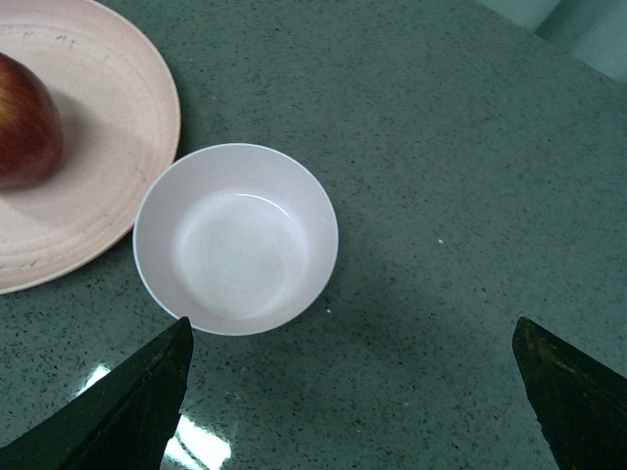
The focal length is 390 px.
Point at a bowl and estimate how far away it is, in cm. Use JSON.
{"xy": [236, 230], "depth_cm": 26.8}
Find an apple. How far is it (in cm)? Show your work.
Pixel: (31, 134)
Edges: (31, 71), (31, 184)
Size in the image = 184 - 71 = 113 px
Physical size: about 6.7 cm
Distance = focal length * physical size / size in the image = 390 * 6.7 / 113 = 23.1 cm
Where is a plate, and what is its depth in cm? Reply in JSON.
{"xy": [110, 82], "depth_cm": 28.5}
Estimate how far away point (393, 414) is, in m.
0.249
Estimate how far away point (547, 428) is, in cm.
8.7
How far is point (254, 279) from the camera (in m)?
0.261
